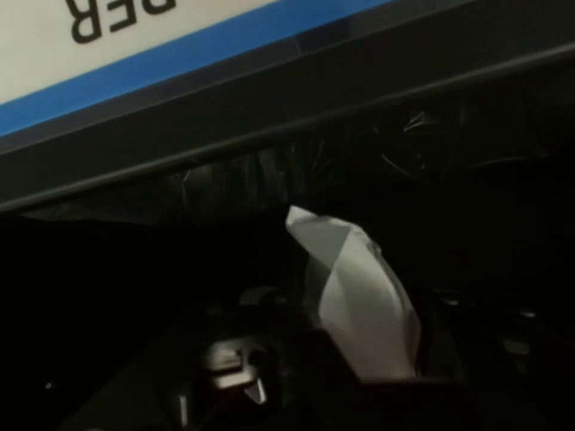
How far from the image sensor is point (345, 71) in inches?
4.71

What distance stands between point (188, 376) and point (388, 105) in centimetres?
8.9

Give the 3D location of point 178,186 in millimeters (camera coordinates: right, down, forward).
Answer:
(-109, -29, 430)

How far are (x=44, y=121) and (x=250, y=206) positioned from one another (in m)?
0.367

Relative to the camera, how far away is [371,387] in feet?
0.313

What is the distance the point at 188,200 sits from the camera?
442 millimetres

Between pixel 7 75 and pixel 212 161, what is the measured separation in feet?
0.263

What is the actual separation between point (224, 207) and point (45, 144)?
347mm

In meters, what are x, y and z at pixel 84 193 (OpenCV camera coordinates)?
(-0.070, -0.008, 0.148)

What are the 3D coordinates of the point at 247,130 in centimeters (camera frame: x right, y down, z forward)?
(-1.2, -2.5, 12.7)

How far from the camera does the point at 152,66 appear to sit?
13.4 cm

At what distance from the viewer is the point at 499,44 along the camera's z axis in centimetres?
11.1

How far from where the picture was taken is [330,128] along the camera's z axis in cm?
12.7

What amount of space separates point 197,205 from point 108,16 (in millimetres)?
326

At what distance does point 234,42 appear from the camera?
0.127 meters

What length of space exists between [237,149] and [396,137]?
0.380 m

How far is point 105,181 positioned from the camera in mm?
141

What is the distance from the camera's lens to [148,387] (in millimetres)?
109

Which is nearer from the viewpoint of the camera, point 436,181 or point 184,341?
point 184,341

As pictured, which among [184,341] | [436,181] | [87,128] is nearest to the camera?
[184,341]

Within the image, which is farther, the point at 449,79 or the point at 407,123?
the point at 407,123

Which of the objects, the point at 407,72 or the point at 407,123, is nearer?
the point at 407,72

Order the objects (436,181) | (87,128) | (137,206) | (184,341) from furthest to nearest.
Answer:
(436,181)
(137,206)
(87,128)
(184,341)
